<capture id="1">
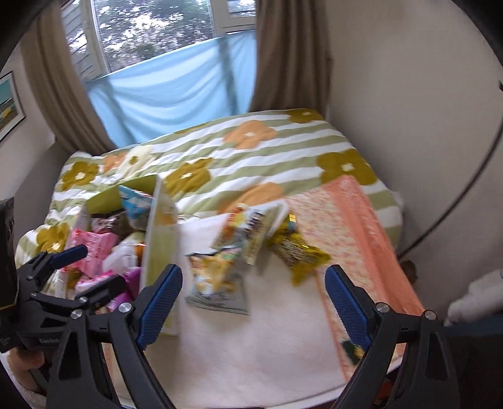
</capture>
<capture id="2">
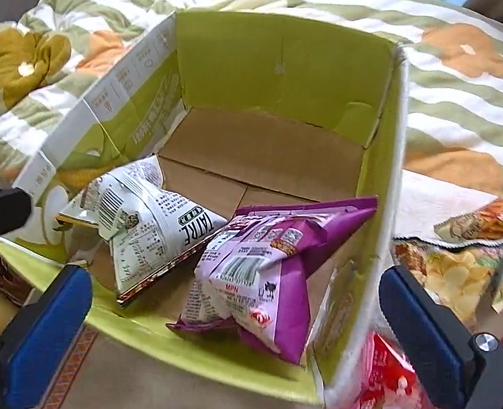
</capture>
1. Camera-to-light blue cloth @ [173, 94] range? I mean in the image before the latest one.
Approximately 1101 millimetres.
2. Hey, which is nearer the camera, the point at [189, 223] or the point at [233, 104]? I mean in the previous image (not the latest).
Looks like the point at [189, 223].
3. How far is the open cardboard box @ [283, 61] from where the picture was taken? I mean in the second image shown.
That's 332 millimetres.
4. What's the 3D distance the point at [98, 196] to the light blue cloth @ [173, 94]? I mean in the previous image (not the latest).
Looks like 1126 millimetres.
